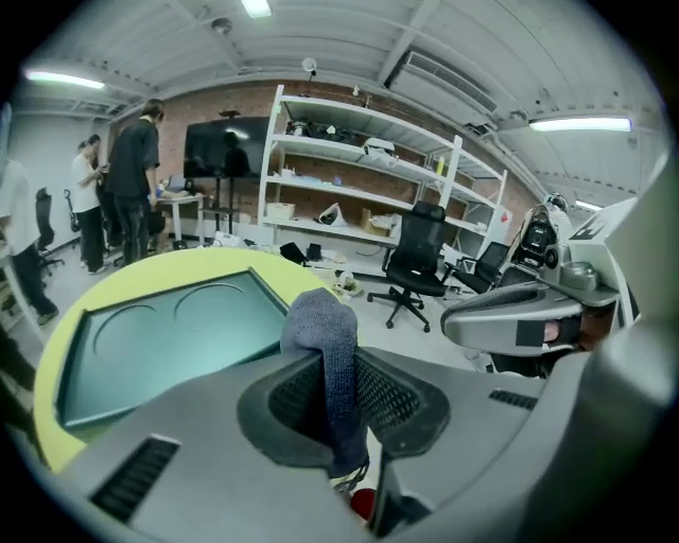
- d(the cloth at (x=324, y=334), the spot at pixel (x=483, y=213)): 3.23 metres.
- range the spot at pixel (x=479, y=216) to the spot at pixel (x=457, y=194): 0.58 metres.
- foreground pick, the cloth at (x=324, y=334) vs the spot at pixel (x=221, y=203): The cloth at (x=324, y=334).
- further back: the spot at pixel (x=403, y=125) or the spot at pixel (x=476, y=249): The spot at pixel (x=476, y=249).
